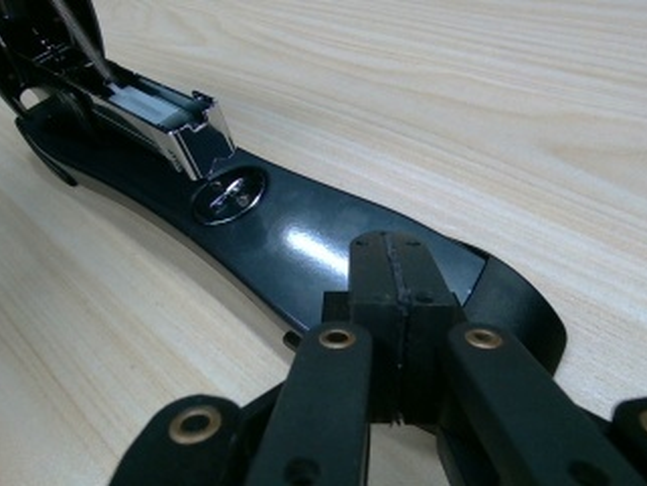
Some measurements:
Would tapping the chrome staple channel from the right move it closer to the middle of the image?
no
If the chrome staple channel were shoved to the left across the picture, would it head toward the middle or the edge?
the edge
